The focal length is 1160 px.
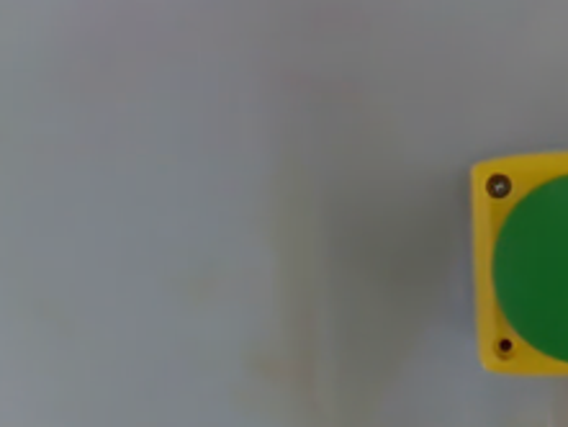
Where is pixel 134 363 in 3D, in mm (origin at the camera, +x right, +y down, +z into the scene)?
(-54, 56, 446)

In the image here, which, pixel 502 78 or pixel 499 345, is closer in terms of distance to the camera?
pixel 499 345

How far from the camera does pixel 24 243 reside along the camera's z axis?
0.448m

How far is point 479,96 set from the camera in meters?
0.426

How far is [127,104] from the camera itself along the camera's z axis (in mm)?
440

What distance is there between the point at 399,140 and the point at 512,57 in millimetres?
52

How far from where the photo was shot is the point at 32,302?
44.9cm

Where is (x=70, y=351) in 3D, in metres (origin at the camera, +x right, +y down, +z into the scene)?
(-0.078, 0.051, 0.449)

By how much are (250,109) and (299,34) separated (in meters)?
0.033

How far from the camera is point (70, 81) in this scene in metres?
0.442

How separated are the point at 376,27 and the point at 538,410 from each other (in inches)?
6.16

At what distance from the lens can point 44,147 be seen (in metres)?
0.445

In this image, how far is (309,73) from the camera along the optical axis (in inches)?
17.02

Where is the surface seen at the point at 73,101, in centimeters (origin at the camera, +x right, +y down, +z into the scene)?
(-7.6, -4.1, 44.2)

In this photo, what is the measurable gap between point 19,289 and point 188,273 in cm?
6.2

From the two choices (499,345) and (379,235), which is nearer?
(499,345)

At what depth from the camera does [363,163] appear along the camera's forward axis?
43.2cm

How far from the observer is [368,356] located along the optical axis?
0.437 meters

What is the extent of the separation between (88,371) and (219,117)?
10.6 cm

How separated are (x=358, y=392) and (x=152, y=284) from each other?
0.086 metres

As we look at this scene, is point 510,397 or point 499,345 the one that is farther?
point 510,397
